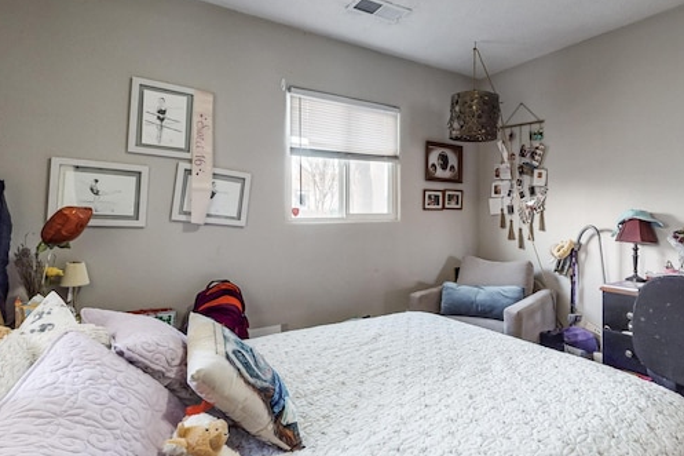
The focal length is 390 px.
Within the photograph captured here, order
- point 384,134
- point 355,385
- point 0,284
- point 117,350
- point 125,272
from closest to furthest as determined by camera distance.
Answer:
point 117,350 → point 355,385 → point 0,284 → point 125,272 → point 384,134

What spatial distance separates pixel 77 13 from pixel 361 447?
2.61m

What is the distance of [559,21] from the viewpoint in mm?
2669

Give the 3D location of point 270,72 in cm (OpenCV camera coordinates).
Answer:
(-51, -112, 279)

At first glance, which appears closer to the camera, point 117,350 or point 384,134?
point 117,350

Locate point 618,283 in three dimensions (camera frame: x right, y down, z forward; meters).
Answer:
(1.93, 0.38, 2.67)

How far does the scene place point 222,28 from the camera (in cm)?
261

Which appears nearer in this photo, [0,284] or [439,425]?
[439,425]

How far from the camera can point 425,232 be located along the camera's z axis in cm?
362

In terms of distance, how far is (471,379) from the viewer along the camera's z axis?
1.45 metres

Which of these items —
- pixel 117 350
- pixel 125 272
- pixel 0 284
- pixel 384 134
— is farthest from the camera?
pixel 384 134

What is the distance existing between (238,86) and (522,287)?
2.66m

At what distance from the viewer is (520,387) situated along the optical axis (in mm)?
1357

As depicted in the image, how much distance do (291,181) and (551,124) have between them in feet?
7.51

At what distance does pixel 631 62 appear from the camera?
274 cm

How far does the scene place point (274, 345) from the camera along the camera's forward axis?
187 cm

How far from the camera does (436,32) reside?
9.45 feet

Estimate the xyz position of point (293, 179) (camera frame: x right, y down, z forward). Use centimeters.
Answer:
(-36, -37, 299)

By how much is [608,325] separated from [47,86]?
3.64 metres

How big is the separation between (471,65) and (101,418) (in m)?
3.75

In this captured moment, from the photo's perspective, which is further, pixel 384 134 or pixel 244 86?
pixel 384 134

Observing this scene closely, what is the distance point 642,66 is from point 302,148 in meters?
2.55

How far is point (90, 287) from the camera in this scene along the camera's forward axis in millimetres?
2290
